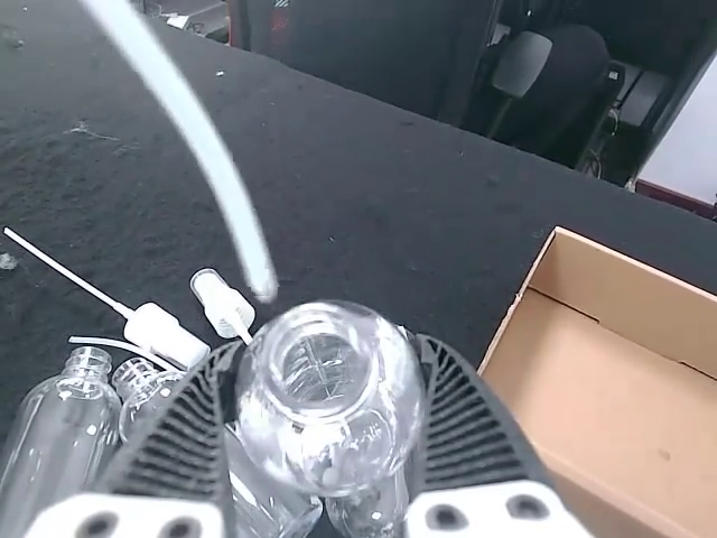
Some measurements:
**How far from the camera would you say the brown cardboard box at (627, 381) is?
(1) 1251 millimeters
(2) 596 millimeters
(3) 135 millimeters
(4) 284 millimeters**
4

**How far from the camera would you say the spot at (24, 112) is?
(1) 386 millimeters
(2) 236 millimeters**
1

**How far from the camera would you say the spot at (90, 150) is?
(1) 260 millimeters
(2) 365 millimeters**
2

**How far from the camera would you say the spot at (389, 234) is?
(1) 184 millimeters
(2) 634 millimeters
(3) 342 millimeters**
3

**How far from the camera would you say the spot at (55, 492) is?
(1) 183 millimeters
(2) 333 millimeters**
1

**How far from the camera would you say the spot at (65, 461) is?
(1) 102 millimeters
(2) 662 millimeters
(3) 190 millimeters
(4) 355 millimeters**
3

